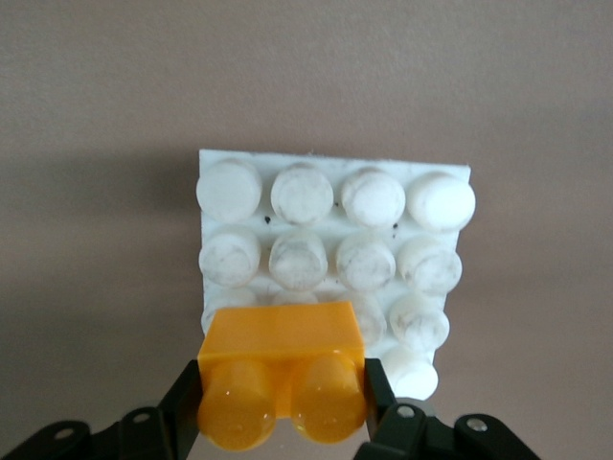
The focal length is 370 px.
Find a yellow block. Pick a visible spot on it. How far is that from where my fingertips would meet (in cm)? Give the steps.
Where the fingertips would meet: at (286, 374), depth ≈ 16.4 cm
Yellow block: at (282, 369), depth ≈ 13.6 cm
Forward = object depth - fingertip depth = 13.6 - 16.4 = -2.8 cm
Right of the fingertips ≈ 0.0 cm
Down from the fingertips ≈ -1.3 cm
Distance = sqrt(forward^2 + right^2 + down^2) = sqrt((-2.8)^2 + 0.0^2 + (-1.3)^2) = 3.1 cm
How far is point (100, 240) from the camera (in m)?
0.18
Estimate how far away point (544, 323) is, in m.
0.20
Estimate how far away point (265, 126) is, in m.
0.17
